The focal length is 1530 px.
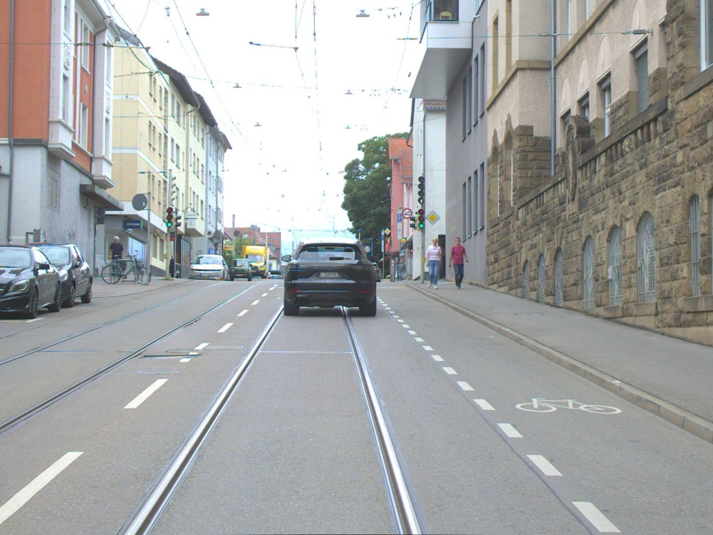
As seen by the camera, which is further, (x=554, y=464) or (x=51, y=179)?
(x=51, y=179)

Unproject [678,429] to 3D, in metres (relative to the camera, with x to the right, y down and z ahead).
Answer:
(2.82, 1.40, 13.38)

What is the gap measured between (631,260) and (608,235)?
1.65 meters

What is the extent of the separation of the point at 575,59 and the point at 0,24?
2064 centimetres

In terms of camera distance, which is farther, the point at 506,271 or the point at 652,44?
the point at 506,271

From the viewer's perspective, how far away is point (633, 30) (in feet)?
110

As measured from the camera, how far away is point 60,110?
51.8m

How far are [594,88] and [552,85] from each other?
4273 millimetres

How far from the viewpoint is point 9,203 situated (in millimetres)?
51019

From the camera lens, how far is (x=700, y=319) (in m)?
22.8

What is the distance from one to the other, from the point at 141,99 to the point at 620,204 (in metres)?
52.7

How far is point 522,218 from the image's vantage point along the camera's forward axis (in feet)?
147

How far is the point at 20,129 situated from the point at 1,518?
44061 millimetres

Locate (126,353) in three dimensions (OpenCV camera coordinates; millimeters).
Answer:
(-3114, 1165, 20690)

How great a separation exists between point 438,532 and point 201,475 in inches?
97.2

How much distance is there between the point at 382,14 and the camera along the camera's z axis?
50615 mm

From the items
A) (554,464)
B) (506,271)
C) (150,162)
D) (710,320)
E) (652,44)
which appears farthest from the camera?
(150,162)

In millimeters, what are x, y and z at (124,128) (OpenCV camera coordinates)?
(-9898, -5881, 64883)

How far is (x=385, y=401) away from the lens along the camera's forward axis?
15165 mm

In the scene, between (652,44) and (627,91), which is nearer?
(652,44)

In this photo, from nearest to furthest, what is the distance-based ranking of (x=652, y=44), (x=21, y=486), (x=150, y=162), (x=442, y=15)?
(x=21, y=486), (x=652, y=44), (x=442, y=15), (x=150, y=162)

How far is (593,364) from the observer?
757 inches

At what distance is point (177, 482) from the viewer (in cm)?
987
